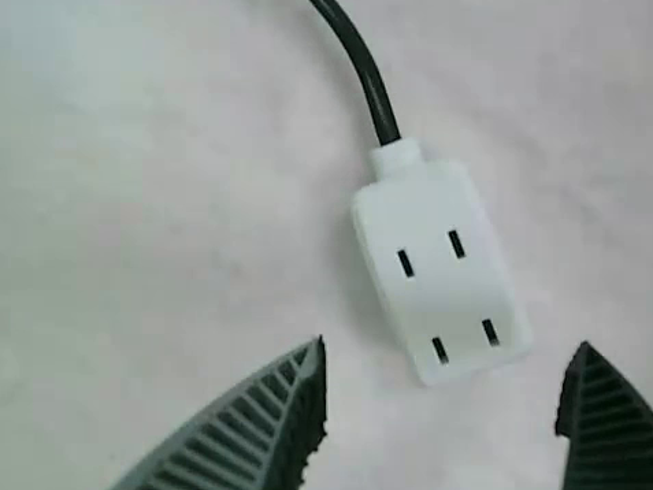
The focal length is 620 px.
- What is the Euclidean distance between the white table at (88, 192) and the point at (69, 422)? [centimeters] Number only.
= 6.7
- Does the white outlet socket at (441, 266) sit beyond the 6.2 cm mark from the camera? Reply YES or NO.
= YES
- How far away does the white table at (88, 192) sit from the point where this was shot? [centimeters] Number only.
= 16.4
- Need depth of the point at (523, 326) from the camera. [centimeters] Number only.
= 13.6
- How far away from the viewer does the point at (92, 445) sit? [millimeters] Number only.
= 180
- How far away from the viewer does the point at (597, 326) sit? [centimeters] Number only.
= 15.3
